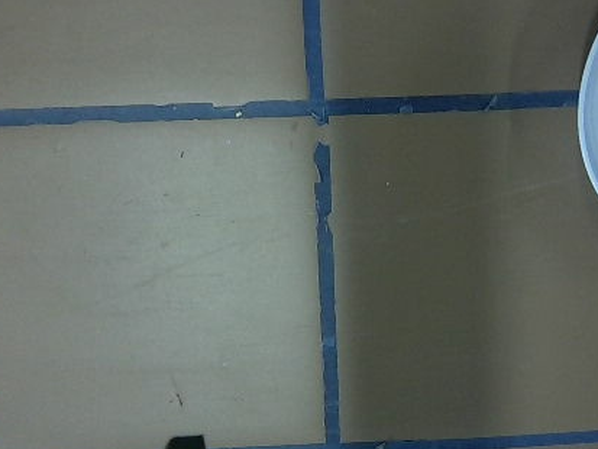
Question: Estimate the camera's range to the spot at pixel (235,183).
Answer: Maybe 42.2 cm.

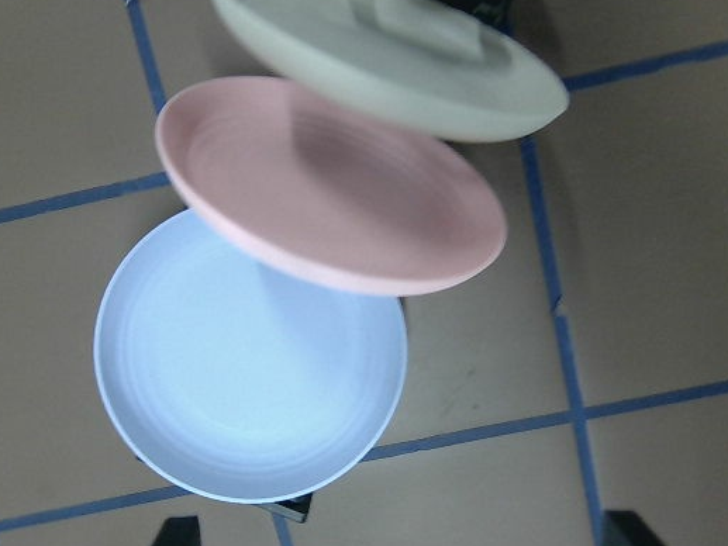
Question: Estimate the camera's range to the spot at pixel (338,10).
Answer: Maybe 38.9 cm.

